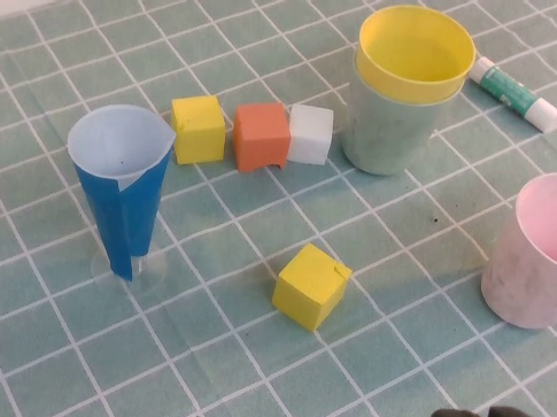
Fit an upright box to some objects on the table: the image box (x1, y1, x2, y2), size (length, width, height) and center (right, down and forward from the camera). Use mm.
- yellow cube: [272, 244, 353, 331]; [39, 36, 40]; [21, 57, 462] mm
- green cup: [341, 63, 459, 176]; [69, 21, 82]; [75, -48, 530] mm
- orange cube: [233, 102, 291, 172]; [40, 35, 43]; [-17, -49, 540] mm
- white cube: [287, 105, 334, 165]; [33, 33, 36]; [22, -53, 554] mm

